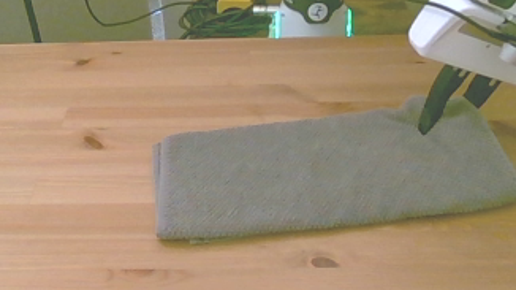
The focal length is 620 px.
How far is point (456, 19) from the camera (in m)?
0.646
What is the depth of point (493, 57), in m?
0.691
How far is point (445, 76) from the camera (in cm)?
71.4
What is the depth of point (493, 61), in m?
0.694
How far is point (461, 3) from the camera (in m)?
0.637
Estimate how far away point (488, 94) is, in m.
0.732
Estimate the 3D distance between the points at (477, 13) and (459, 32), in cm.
2.8
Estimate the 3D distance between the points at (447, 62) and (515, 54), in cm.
7.3
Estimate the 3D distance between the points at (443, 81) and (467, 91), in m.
0.048
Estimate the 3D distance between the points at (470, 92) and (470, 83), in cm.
1.2
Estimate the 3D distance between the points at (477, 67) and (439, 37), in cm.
7.3
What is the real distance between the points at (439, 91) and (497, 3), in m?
0.130
